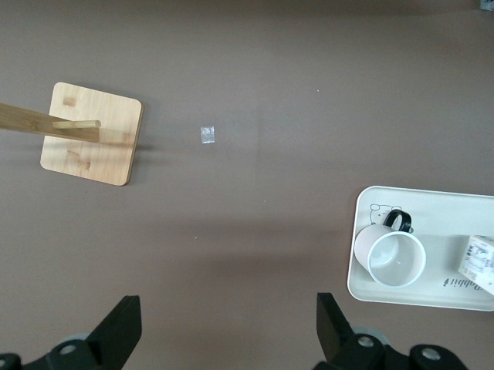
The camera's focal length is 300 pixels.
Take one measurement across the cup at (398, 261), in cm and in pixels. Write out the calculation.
Actual size ≈ 11.1 cm
Edge pixels: (374, 224), (412, 282)
Size in the image = √((412 - 374)² + (282 - 224)²) = 69 px
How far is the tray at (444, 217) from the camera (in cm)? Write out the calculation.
Actual size ≈ 22.1 cm
Edge pixels: (419, 304), (429, 190)
Size in the image = √((429 - 419)² + (304 - 190)²) = 114 px
Distance from the camera = focal length × actual size / size in the image = 300 × 22.1 / 114 = 58.2 cm
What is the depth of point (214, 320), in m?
0.574
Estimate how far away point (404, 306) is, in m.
0.572
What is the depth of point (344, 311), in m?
0.573
